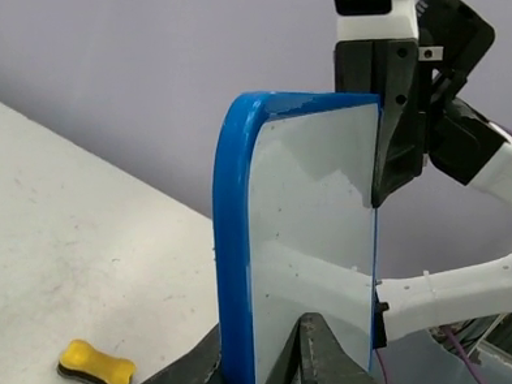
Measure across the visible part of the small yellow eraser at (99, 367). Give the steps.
Actual span: about 7.2 cm
Endpoints: (62, 353), (130, 380)
Span in the image = sqrt((130 - 62)^2 + (380 - 353)^2) = 73 px
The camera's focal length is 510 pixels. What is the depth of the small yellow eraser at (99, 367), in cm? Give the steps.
Depth = focal length * actual span / span in the image = 510 * 7.2 / 73 = 50.3 cm
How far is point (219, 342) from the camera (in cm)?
11.3
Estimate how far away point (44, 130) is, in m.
0.83
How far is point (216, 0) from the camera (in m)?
0.76
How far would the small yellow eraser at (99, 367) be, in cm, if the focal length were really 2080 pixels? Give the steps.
Depth = focal length * actual span / span in the image = 2080 * 7.2 / 73 = 205.2 cm
